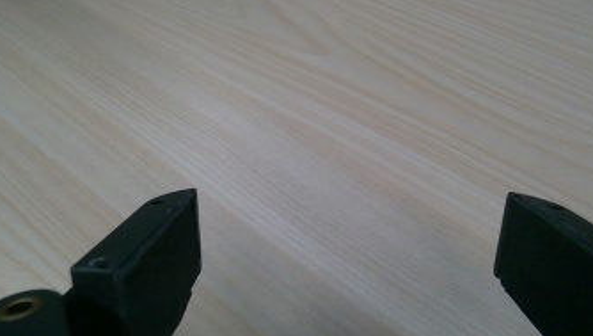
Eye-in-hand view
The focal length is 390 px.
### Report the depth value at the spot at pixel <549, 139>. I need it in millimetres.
177 millimetres

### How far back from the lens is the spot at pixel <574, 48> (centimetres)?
21.9 centimetres

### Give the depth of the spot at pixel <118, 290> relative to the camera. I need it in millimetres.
63 millimetres

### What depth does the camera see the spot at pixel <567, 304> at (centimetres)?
7.1 centimetres

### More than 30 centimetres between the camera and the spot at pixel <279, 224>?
No

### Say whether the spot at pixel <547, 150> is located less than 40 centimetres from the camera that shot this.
Yes

